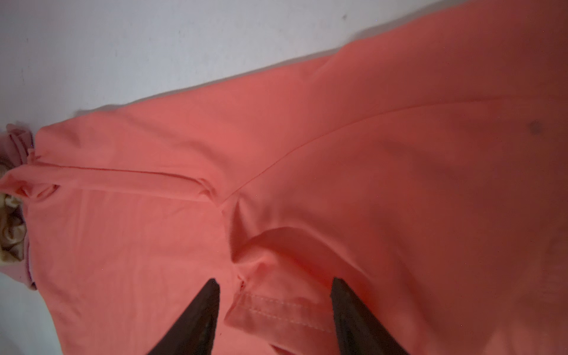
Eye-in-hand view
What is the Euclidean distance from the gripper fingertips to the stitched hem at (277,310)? 2.1cm
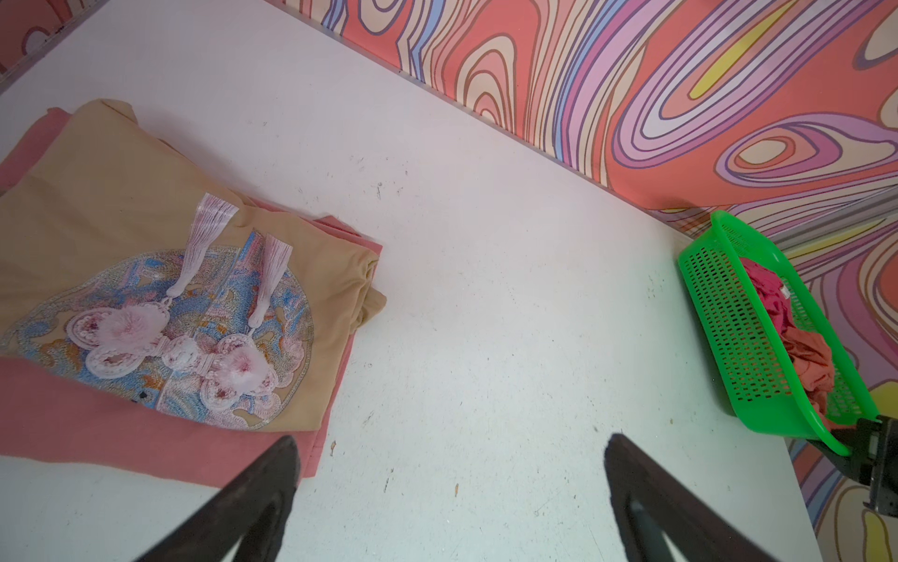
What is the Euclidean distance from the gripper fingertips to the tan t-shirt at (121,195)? 27.4cm
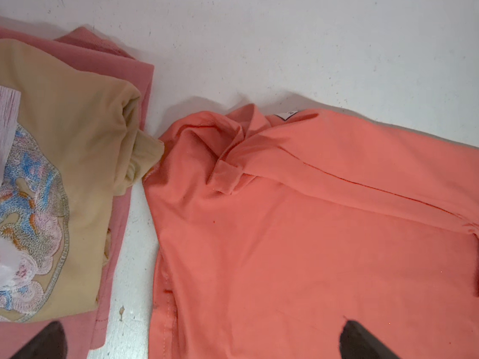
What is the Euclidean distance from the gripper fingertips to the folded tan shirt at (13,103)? 16.6cm
